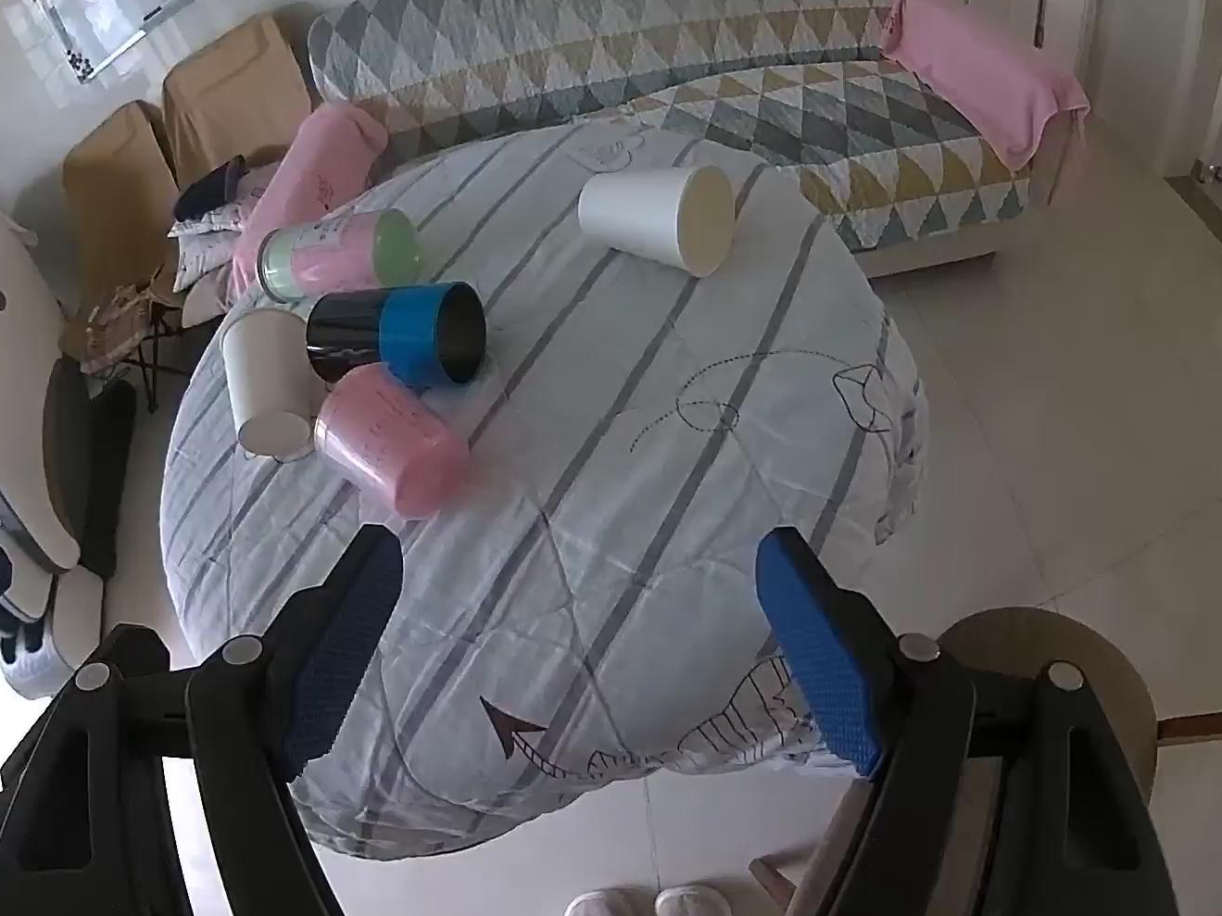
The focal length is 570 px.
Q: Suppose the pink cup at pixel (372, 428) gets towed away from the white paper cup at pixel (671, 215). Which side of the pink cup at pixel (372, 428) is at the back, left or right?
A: right
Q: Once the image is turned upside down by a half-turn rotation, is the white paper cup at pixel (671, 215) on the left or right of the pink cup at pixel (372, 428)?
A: left
